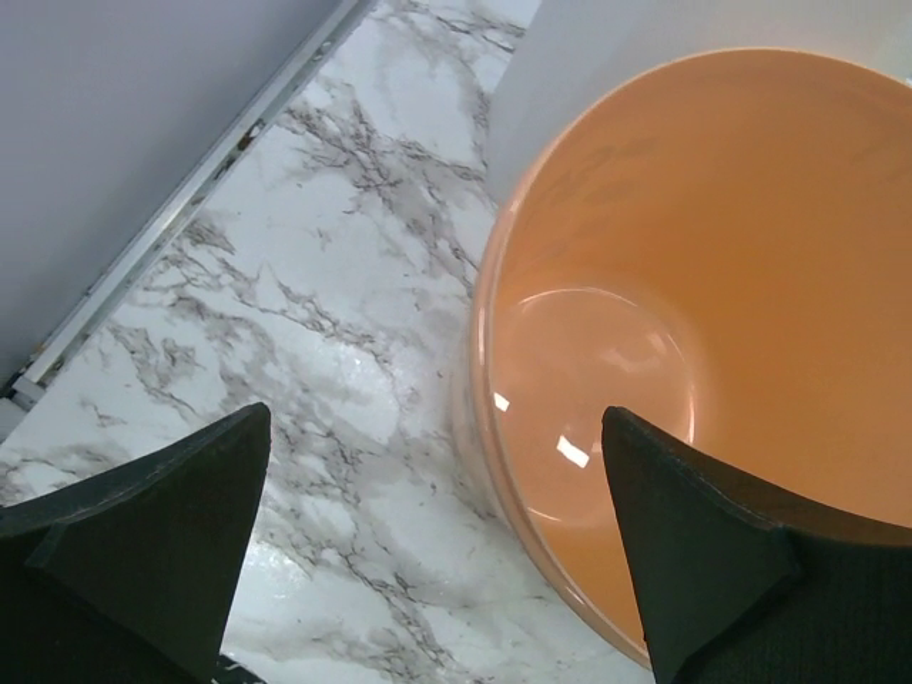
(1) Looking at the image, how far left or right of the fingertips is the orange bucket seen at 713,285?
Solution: Approximately 16.9 cm right.
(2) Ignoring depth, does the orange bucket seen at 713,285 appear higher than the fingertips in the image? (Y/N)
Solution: Y.
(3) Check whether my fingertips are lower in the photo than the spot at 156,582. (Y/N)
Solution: N.
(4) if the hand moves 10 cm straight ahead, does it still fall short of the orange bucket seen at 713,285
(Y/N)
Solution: Y.
